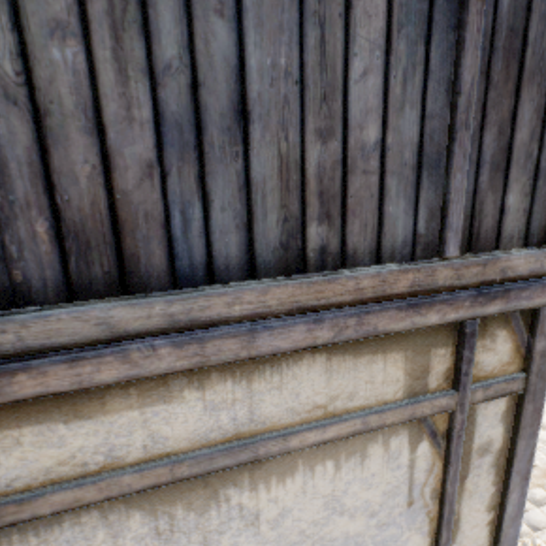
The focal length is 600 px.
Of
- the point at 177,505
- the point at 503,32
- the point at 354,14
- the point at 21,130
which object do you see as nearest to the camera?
the point at 21,130

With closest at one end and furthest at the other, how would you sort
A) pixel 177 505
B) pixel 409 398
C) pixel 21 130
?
pixel 21 130, pixel 177 505, pixel 409 398

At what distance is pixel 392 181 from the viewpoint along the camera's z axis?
87.6 inches

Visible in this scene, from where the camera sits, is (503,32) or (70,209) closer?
(70,209)

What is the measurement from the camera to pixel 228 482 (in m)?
2.38

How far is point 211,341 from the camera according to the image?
2111 mm

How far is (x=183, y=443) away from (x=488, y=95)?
172 cm

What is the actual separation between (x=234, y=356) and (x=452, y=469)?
1.32 m

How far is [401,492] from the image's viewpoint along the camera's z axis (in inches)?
107

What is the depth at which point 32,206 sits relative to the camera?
1905mm

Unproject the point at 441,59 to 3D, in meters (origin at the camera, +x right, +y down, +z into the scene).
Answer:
(0.60, -0.74, 2.14)

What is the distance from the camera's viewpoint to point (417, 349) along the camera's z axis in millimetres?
2470

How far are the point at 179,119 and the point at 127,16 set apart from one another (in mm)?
283

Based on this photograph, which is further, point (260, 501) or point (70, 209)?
point (260, 501)

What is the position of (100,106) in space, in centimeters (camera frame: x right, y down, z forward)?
(-45, -44, 188)

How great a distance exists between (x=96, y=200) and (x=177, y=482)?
1037 millimetres

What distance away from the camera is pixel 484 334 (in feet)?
8.42

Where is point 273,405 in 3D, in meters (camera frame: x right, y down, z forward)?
(0.01, 0.52, 2.33)

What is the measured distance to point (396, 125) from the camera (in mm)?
2159

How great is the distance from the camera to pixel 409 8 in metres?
2.05

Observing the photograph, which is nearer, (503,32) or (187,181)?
(187,181)

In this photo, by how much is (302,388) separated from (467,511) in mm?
1334

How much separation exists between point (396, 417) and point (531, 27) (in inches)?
63.8
